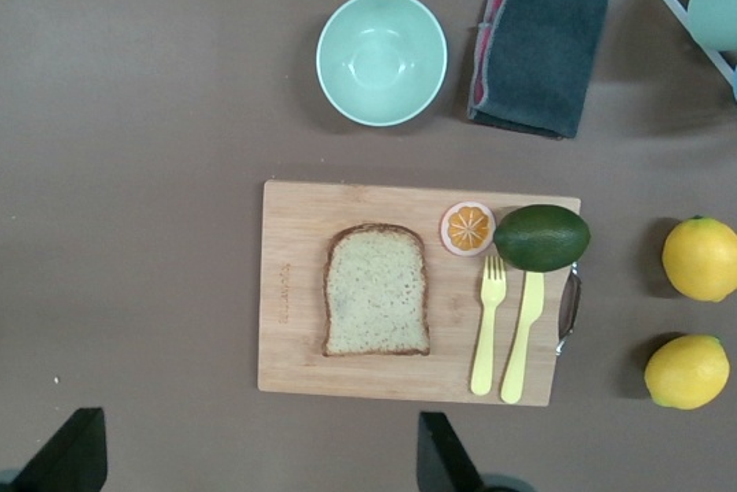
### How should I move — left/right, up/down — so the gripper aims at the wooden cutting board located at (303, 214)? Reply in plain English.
The alignment correction needed for the wooden cutting board in the gripper frame is 16mm right and 31mm up.

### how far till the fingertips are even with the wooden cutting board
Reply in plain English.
Looking down the gripper's axis, the fingertips are behind the wooden cutting board by 402mm.

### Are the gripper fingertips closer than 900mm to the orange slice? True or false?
true

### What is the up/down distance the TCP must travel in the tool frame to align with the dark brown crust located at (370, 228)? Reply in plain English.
For the arm to point straight at the dark brown crust located at (370, 228), its up/down shift in the gripper's own frame is 18mm up.

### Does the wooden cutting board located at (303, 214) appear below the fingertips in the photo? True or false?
False.

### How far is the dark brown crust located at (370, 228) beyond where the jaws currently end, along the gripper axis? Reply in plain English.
Counting only the direction the gripper points, the dark brown crust located at (370, 228) is ahead of the jaw tips by 389mm.

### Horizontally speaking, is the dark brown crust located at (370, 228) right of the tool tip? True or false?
true

